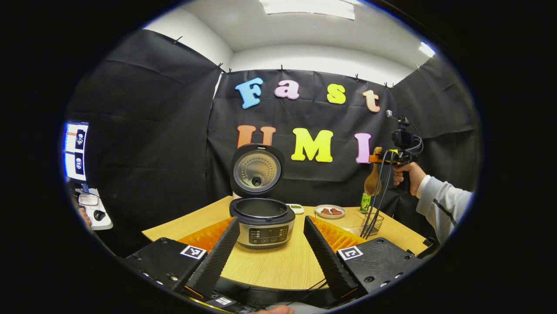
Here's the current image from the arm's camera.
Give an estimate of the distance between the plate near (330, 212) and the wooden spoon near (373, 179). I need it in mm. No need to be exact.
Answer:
Best guess: 464 millimetres.
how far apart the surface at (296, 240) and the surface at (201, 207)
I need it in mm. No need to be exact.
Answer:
roughly 991 millimetres
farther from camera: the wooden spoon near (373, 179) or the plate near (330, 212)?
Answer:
It would be the plate.
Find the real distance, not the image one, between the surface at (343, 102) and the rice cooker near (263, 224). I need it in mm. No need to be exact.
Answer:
1312 millimetres or so.
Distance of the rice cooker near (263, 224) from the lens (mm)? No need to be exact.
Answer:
About 384 millimetres.
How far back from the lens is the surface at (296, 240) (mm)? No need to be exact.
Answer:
About 482 millimetres from the camera.
